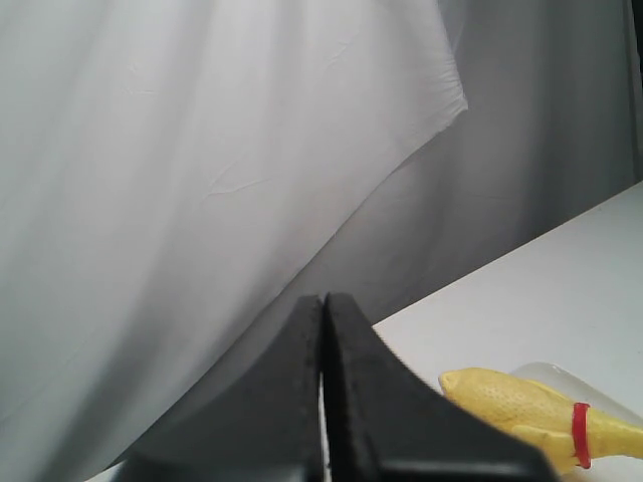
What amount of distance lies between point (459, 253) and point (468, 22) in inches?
17.28

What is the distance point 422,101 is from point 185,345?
1.957ft

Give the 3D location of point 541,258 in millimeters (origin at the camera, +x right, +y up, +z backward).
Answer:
(328, -59, -740)

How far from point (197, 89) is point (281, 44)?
0.496 feet

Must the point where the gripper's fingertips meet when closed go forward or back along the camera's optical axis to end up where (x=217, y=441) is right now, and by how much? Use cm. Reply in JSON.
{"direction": "back", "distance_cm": 6.2}

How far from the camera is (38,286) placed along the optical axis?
0.77 metres

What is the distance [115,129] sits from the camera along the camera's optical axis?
74.5 cm

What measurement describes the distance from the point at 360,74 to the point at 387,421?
81.6 centimetres

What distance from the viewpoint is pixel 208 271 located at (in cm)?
84.4

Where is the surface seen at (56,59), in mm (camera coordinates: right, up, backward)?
(-370, 224, -702)

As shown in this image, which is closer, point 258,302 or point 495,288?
point 495,288

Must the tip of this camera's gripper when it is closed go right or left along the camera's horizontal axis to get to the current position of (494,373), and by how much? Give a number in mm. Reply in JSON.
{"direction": "right", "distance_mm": 153}

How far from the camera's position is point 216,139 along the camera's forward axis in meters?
0.79

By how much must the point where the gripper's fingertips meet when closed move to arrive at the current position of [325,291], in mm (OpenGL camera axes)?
(7, -106, -816)

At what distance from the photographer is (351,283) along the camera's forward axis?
0.95 meters

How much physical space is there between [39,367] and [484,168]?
851mm

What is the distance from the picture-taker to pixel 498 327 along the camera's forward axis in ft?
2.09

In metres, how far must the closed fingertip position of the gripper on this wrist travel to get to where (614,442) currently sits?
0.33

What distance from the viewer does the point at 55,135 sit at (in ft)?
2.38

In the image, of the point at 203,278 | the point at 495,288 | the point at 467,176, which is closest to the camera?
the point at 495,288

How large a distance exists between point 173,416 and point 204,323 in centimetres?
18.5

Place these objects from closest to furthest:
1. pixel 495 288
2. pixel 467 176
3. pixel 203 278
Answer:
pixel 495 288 → pixel 203 278 → pixel 467 176

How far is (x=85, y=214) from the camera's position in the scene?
0.76m

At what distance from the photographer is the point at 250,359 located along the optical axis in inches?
36.51

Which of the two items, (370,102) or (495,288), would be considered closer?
(495,288)

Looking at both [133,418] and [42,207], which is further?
[133,418]

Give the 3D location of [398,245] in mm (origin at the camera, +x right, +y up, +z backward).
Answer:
(153, -52, -965)
